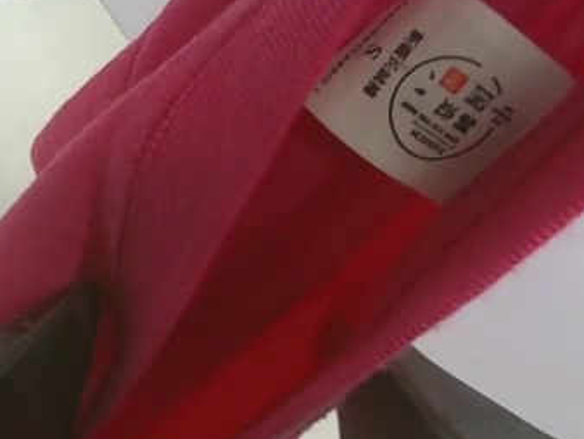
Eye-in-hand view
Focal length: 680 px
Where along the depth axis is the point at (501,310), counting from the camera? About 0.547 metres.
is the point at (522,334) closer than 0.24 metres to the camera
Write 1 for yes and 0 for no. 0
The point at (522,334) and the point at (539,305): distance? About 0.031 metres.
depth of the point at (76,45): About 0.704 metres.
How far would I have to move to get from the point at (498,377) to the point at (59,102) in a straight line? About 0.473 metres.
